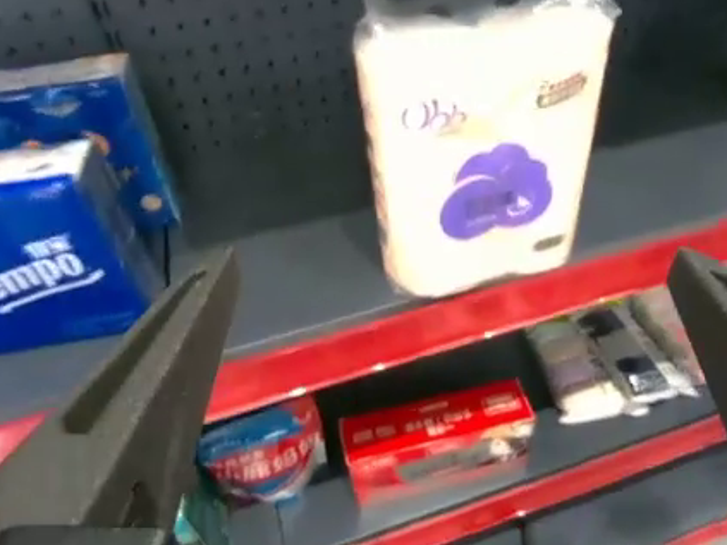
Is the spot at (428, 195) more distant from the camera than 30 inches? Nope
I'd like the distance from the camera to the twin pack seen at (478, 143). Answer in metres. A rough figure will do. The twin pack seen at (478, 143) sits about 0.36 metres away.
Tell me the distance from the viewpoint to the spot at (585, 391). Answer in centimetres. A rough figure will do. Somewhere near 78 centimetres.
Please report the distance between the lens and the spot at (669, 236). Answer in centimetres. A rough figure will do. Maybe 46 centimetres.
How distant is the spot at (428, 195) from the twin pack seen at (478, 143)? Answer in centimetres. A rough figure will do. roughly 5 centimetres
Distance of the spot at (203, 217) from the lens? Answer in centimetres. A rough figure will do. It's about 55 centimetres away.
